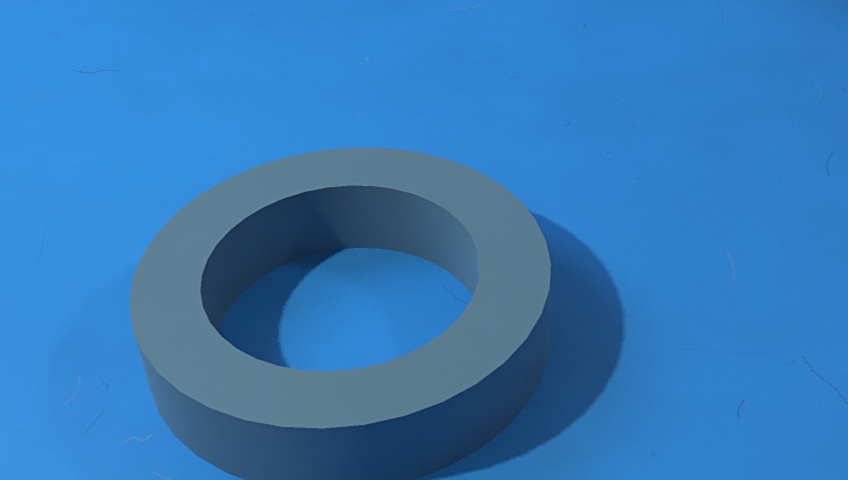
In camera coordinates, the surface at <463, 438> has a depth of 333mm.
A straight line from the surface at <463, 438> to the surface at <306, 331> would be 66mm long.
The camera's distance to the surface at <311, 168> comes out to 397mm.
